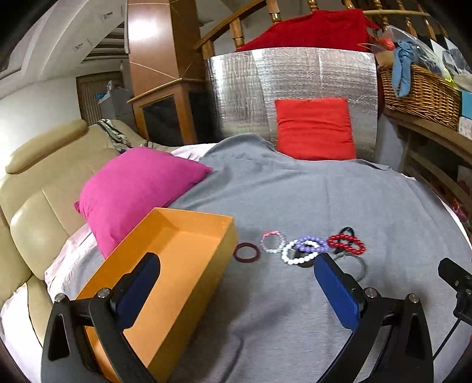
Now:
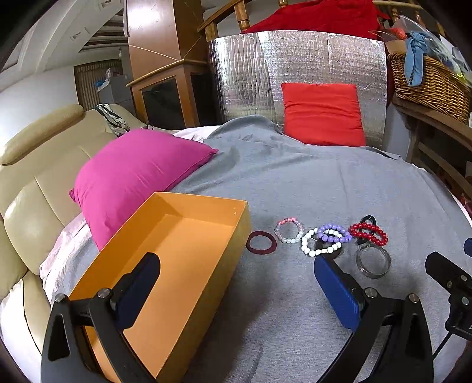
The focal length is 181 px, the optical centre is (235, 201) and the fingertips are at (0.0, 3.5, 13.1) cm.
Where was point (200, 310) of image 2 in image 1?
[189, 308]
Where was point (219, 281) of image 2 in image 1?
[207, 285]
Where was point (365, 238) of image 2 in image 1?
[342, 248]
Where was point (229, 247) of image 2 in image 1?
[216, 256]
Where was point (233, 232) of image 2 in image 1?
[219, 243]
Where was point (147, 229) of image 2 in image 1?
[147, 241]
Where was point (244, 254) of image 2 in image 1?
[230, 262]
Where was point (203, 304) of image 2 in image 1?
[191, 302]
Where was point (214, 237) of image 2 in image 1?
[203, 248]
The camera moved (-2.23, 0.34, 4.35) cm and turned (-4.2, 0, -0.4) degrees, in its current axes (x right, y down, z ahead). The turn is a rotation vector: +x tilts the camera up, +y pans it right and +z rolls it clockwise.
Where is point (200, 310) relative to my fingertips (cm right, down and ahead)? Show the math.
Match in image 1: (189, 308)
Lens distortion: large, but it mostly cancels out here
Without the rotation = (189, 308) rotated by (4.2, 0, 0.4) degrees = (190, 291)
Disparity in y = 291 - 310 = -19 px
Pixels from centre = 291 - 201 = 90 px
Depth = (focal length · move down - pixels from centre · move ahead) / disparity = (181 · 0.34 - 90 · 4.35) / (-19) = (61.54 - 391.5) / (-19) = -329.96 / (-19) = 17.4 cm
Right of the camera ≈ -3.9 cm
Down from the camera ≈ 12.2 cm
Offset = (right, down, depth) - fingertips = (-3.9, 12.2, 17.4) - (0.0, 3.5, 13.1) = (-3.9, 8.7, 4.3) cm
Between the fingers? no
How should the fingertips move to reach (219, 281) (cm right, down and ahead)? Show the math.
Match in image 1: (207, 285)
Lens distortion: too large to triangulate
Depth by eye ≈ 20.3 cm
Right of the camera ≈ -1.8 cm
Down from the camera ≈ 9.6 cm
Offset = (right, down, depth) - fingertips = (-1.8, 9.6, 20.3) - (0.0, 3.5, 13.1) = (-1.8, 6.1, 7.2) cm
Between the fingers? no
